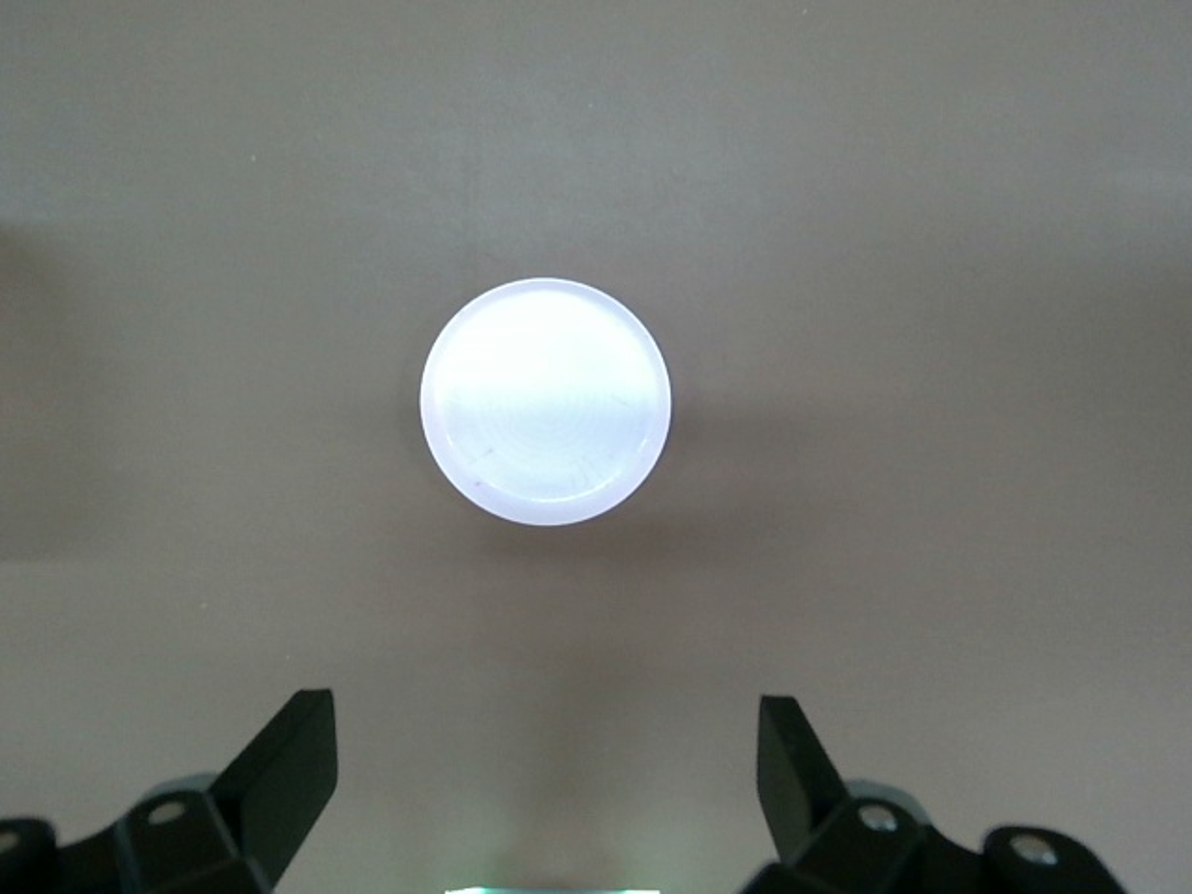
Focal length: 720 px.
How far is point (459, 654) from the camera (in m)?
0.595
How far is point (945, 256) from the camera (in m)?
0.532
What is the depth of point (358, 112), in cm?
50.2
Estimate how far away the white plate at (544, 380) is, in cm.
53.4
